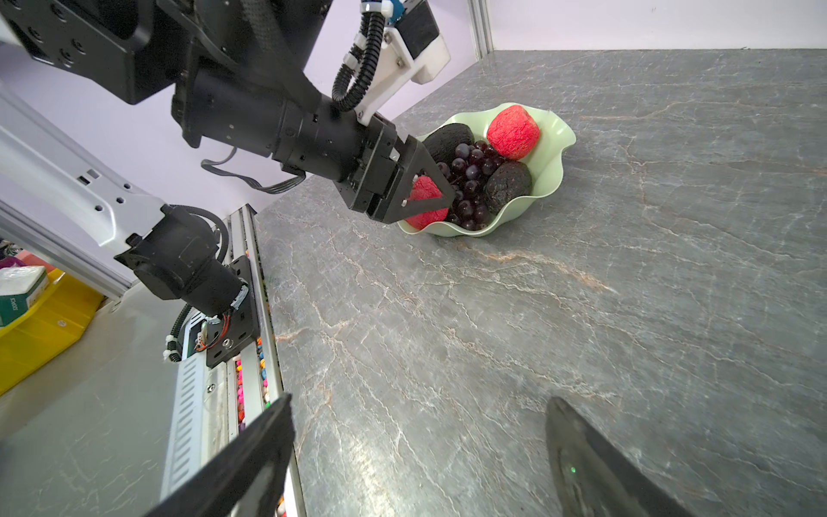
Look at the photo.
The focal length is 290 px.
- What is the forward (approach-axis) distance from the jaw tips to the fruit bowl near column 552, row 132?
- Approx. 284 millimeters.
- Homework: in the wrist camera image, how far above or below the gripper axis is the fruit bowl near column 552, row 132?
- Up: 51 millimeters.
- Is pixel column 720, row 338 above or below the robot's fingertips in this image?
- Above.
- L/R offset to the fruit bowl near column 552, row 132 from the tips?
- Right: 157 millimeters.
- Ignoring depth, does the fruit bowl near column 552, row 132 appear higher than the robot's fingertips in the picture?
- Yes.
